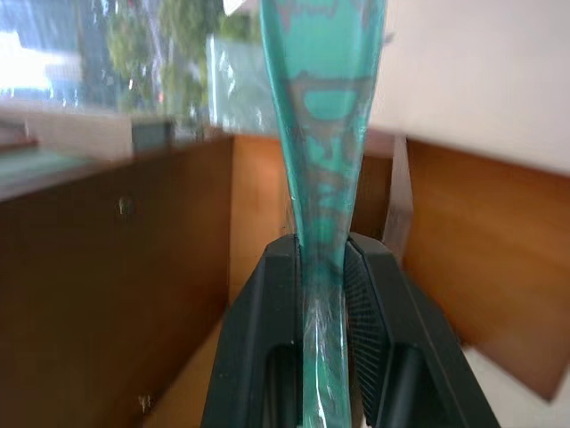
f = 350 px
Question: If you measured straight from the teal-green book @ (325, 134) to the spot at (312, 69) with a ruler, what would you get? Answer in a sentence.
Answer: The straight-line distance between the teal-green book @ (325, 134) and the spot at (312, 69) is 1.8 centimeters.

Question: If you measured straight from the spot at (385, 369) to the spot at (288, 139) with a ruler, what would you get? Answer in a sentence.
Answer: The straight-line distance between the spot at (385, 369) and the spot at (288, 139) is 5.9 centimeters.

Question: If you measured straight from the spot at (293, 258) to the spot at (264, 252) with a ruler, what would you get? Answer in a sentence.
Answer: The straight-line distance between the spot at (293, 258) and the spot at (264, 252) is 0.8 centimeters.

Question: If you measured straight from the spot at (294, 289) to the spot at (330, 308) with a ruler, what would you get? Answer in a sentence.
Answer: The straight-line distance between the spot at (294, 289) and the spot at (330, 308) is 3.3 centimeters.

